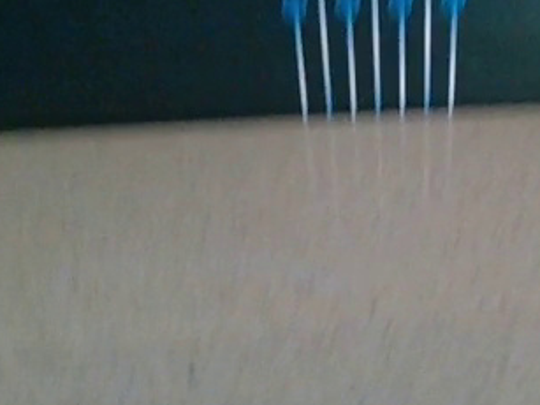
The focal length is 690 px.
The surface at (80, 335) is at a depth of 35.3 cm.
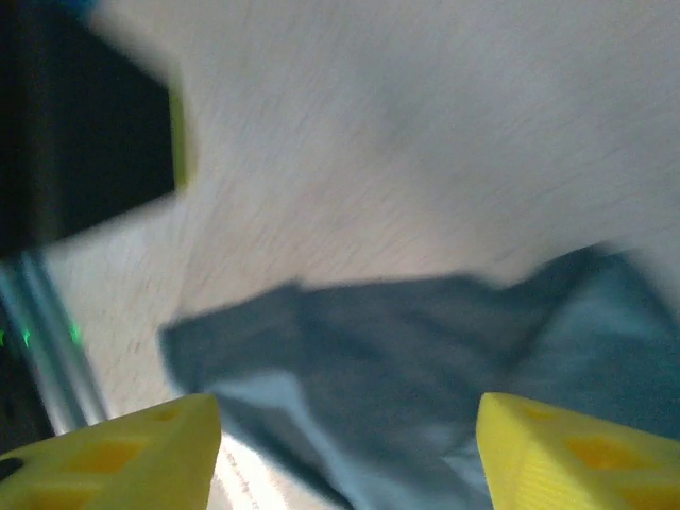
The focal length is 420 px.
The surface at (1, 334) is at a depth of 31.3 cm.
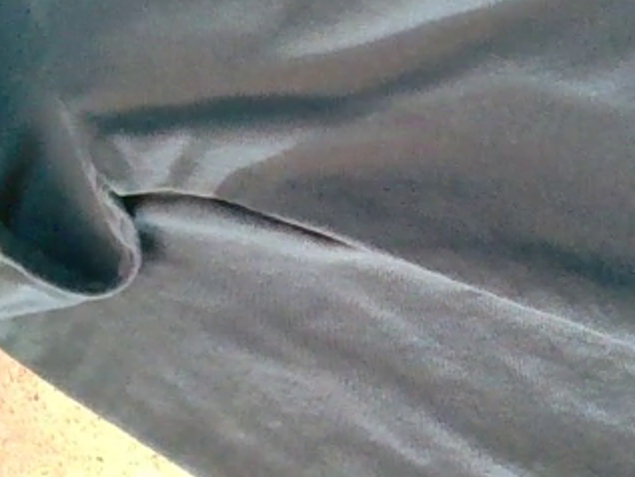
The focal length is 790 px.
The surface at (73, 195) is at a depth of 29.8 cm.
